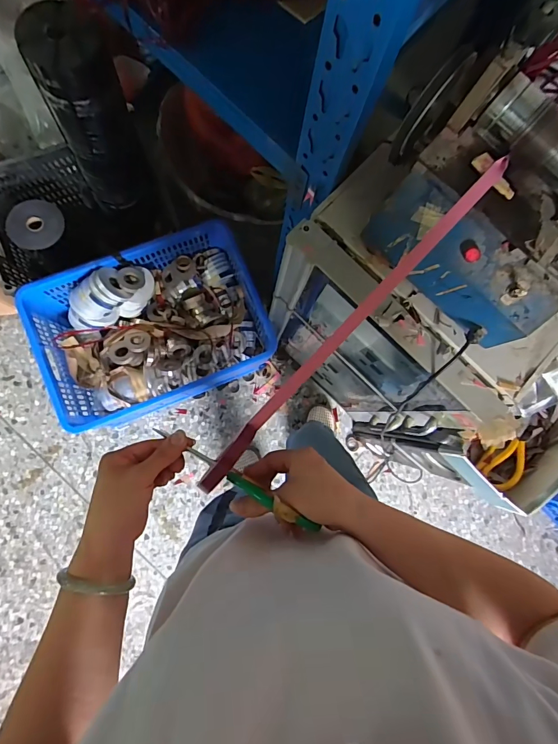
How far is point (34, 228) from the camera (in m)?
1.082
